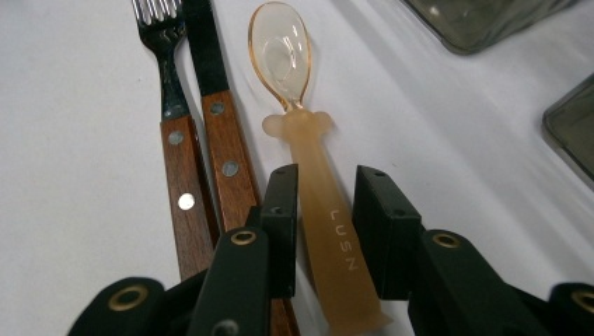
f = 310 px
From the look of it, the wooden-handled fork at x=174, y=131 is 11.7 cm from the camera.
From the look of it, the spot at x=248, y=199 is 10.2 cm from the camera.
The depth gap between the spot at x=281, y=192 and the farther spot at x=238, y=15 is 7.3 cm.
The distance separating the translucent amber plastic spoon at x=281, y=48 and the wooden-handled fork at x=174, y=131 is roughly 6.1 cm.
